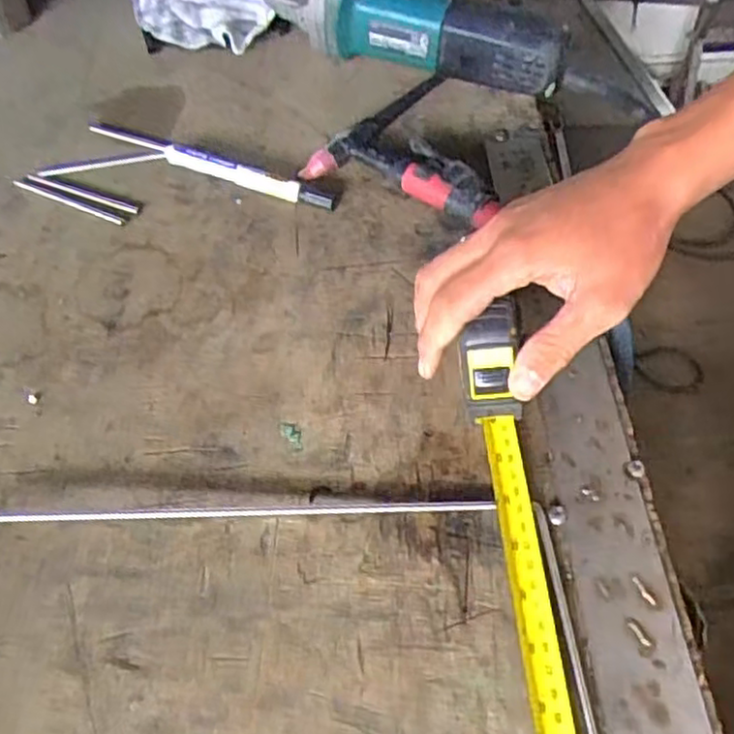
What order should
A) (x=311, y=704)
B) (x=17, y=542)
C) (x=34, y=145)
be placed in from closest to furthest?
(x=311, y=704), (x=17, y=542), (x=34, y=145)

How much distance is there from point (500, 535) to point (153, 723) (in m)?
0.187

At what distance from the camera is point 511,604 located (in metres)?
0.343

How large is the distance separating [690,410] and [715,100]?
1085 millimetres

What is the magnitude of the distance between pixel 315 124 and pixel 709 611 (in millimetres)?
961

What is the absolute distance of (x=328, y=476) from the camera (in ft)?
1.269

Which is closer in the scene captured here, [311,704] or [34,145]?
[311,704]

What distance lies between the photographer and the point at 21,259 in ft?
1.587

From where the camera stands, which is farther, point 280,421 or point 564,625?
point 280,421

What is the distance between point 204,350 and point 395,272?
13.9 centimetres

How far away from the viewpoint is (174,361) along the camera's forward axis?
1.426ft

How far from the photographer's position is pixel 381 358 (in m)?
0.437

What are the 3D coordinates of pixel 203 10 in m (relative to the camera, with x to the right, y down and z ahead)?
(-0.152, -0.332, 0.651)

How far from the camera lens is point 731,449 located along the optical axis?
1283 mm

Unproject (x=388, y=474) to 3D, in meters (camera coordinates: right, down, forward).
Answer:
(0.012, 0.060, 0.389)

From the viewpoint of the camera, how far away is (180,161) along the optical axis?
53.9cm

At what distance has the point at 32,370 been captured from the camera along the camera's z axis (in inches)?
16.78

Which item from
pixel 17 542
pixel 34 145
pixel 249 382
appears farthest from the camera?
pixel 34 145

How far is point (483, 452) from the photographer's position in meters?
0.394

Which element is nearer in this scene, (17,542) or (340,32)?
(17,542)

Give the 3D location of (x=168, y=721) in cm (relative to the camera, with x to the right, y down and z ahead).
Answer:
(-8.9, 15.9, 31.4)

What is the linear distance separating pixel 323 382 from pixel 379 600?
137mm

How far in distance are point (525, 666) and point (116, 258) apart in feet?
1.200
